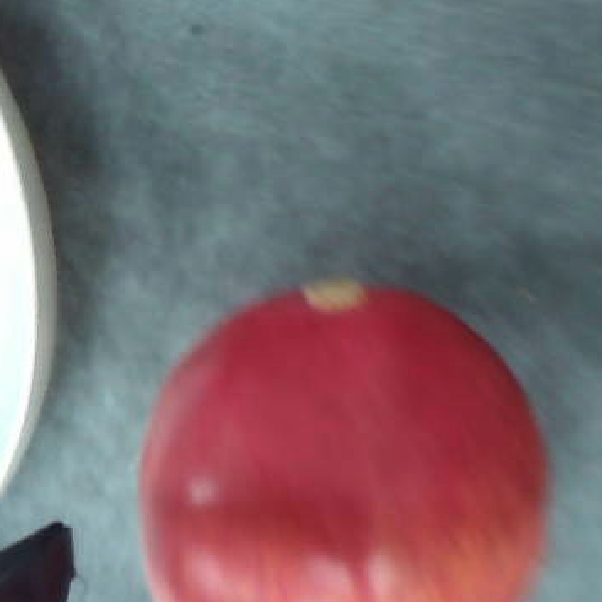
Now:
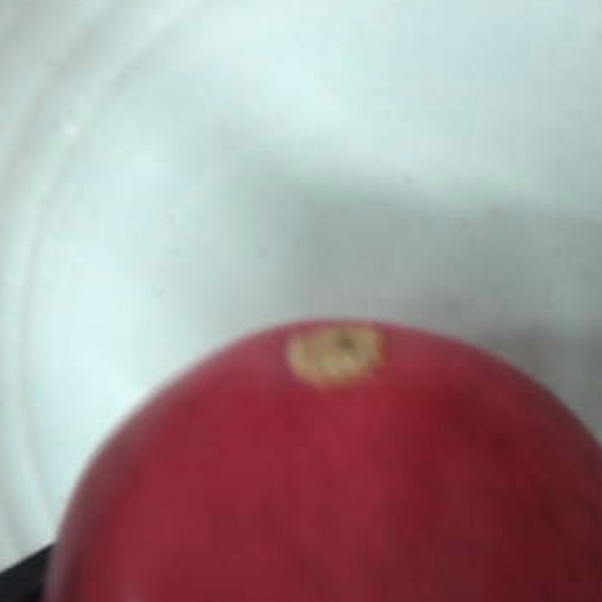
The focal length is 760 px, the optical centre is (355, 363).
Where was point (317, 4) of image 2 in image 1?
out of view
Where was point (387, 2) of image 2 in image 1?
out of view
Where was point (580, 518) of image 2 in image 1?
on the gripper
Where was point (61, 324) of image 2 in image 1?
out of view
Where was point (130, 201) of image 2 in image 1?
out of view
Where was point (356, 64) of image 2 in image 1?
out of view
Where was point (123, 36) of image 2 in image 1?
out of view
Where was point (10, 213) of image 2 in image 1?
out of view
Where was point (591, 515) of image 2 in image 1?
on the gripper
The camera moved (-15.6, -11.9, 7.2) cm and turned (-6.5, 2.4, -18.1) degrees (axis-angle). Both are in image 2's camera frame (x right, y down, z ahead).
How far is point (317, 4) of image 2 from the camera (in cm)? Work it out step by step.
Match in image 1: out of view, so can't triangulate
Depth by eye ≈ 12.4 cm
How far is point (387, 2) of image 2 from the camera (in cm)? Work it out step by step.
Match in image 1: out of view, so can't triangulate
Depth by eye ≈ 12.1 cm
